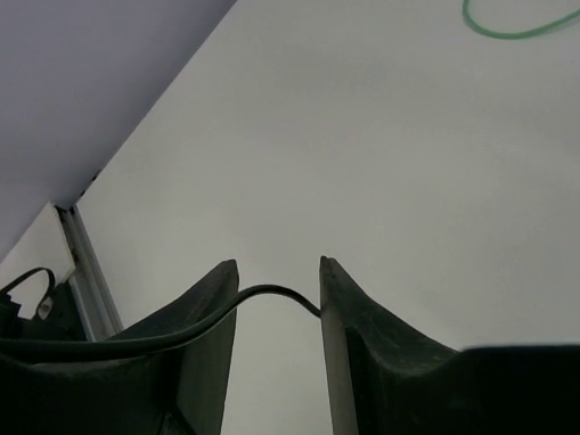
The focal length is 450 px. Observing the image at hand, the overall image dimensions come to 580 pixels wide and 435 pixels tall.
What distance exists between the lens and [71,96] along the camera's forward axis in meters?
0.622

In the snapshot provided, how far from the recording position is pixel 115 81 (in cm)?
64.1

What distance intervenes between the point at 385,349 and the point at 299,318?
0.844 ft

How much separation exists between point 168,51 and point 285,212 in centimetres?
40.6

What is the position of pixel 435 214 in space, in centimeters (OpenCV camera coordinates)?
(9.7, -0.2, 29.8)

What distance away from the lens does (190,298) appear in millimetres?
107

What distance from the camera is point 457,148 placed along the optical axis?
0.309 meters

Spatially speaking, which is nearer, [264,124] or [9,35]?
[264,124]

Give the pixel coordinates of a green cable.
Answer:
[546,29]

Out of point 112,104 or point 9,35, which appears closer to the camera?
point 9,35

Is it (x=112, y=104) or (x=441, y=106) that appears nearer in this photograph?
(x=441, y=106)

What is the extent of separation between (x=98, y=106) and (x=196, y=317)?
25.02 inches

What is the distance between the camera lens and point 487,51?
0.328m

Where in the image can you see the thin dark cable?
[266, 289]

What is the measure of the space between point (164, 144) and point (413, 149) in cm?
33.5

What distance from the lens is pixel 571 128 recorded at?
268 mm

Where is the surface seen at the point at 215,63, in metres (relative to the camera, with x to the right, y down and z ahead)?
(-0.094, -0.196, 0.567)

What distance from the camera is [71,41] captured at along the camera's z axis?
0.588 meters

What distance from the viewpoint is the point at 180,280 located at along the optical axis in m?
0.425
